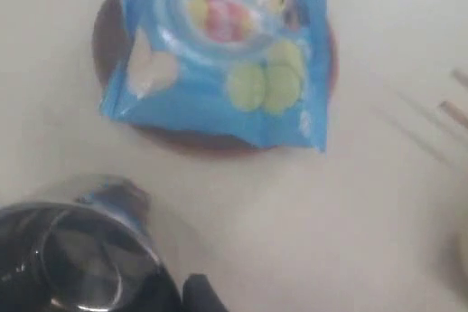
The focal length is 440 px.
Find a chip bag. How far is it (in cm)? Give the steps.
Position in the image: (238, 68)
Endpoints: (116, 66), (328, 75)
Size in the image = √((328 − 116)² + (75 − 66)²) = 212 px
Actual size ≈ 11.6 cm
Distance = focal length × actual size ÷ size in the image = 440 × 11.6 ÷ 212 = 24.1 cm
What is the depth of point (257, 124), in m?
0.247
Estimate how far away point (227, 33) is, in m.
0.235
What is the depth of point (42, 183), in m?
0.278
